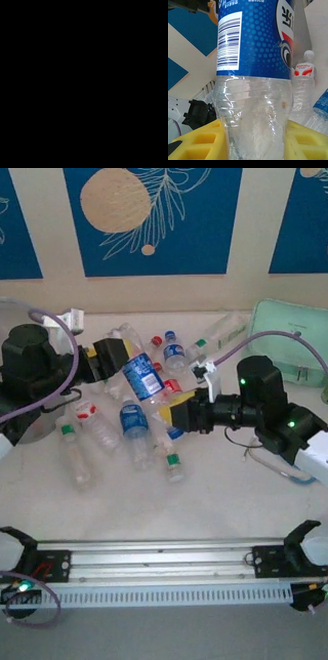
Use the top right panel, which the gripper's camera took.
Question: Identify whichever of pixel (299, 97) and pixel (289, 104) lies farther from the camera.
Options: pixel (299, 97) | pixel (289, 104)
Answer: pixel (299, 97)

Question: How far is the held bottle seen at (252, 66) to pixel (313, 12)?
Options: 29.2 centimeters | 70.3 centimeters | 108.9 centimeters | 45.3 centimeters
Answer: 70.3 centimeters

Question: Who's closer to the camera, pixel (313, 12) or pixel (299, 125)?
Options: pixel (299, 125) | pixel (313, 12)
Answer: pixel (299, 125)

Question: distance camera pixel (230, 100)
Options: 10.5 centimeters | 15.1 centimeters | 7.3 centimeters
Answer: 7.3 centimeters

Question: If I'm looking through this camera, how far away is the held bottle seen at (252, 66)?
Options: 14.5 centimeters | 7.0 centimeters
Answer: 7.0 centimeters

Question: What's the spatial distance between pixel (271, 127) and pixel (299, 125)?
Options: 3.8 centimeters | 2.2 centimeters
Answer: 2.2 centimeters

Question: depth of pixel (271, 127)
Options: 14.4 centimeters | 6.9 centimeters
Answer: 6.9 centimeters

